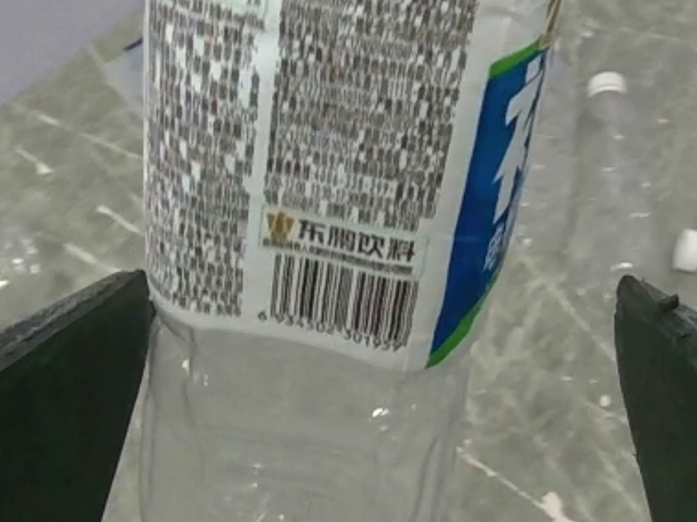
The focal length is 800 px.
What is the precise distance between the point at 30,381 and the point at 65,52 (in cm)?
72.0

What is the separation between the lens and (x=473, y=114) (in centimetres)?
10.7

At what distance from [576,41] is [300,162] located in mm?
672

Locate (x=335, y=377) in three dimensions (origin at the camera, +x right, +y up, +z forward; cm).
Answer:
(-0.2, -1.9, 13.6)

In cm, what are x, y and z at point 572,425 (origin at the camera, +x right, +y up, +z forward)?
(14.9, -10.8, 52.1)

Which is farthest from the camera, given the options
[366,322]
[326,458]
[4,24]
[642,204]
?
[4,24]

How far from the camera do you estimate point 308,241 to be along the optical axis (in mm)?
120

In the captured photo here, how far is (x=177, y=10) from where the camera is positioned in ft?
0.349

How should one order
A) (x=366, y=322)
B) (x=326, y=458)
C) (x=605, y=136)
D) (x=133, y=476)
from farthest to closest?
(x=605, y=136) > (x=133, y=476) > (x=326, y=458) > (x=366, y=322)

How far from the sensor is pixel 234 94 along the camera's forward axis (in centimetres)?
10.9

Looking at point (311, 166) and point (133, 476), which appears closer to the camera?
point (311, 166)

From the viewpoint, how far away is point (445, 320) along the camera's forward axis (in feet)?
0.417

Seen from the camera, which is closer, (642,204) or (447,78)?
(447,78)

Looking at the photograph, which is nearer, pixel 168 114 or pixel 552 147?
pixel 168 114

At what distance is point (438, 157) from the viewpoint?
0.363 ft

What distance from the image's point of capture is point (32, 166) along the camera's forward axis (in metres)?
0.688

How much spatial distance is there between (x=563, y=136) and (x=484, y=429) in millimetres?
268

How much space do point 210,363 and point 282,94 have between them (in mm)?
52

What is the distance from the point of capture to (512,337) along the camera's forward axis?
0.560 m

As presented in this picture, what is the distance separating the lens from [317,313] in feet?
0.419

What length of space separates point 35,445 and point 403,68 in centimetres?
7.0

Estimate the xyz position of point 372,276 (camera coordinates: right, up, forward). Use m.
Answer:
(0.004, -0.002, 0.122)

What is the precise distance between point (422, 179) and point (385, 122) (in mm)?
10
